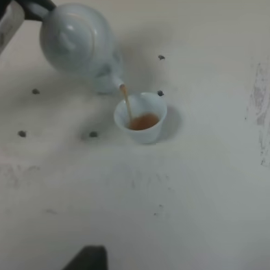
- I'd like the distance from the camera to the teapot located at x=77, y=41. (Unit: inches) Roughly is fine.
= 16
- How wide is the teapot located at x=77, y=41, for grasping purposes in inches? Roughly is fine.
= 3
